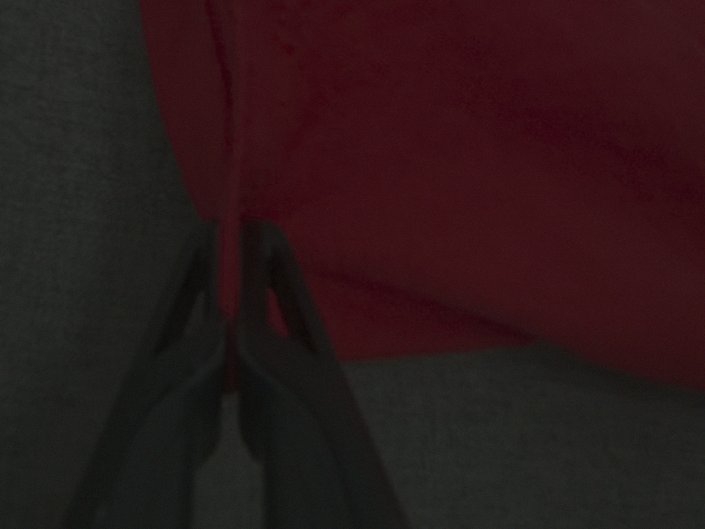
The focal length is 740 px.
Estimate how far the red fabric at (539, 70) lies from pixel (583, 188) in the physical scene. 2.5 cm
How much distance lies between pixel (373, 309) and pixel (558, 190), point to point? 4.4 cm
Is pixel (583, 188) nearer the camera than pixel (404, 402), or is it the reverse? pixel (404, 402)
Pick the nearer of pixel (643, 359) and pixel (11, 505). pixel (11, 505)
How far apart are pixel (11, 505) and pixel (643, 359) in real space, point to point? 11.2 cm
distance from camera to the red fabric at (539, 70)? 13.6 cm
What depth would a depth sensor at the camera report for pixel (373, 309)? 12.4 cm
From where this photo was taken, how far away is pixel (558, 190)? 14.2 cm
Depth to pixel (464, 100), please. 13.2 cm
